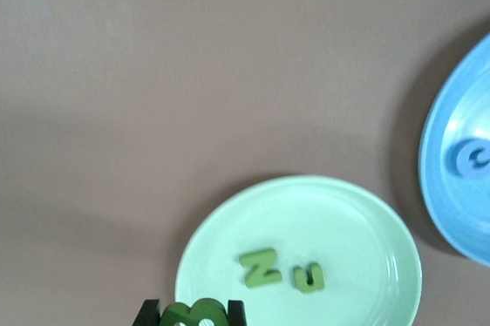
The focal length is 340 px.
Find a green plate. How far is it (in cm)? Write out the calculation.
Pixel: (324, 221)
Edges: (210, 214), (413, 317)
Size in the image = √((413 - 210)² + (317 - 214)²) = 228 px
Real size ≈ 18.6 cm
Distance = focal length × real size / size in the image = 340 × 18.6 / 228 = 27.7 cm
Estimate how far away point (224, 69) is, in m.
0.254
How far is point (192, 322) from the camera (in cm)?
14.8
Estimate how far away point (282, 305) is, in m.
0.299
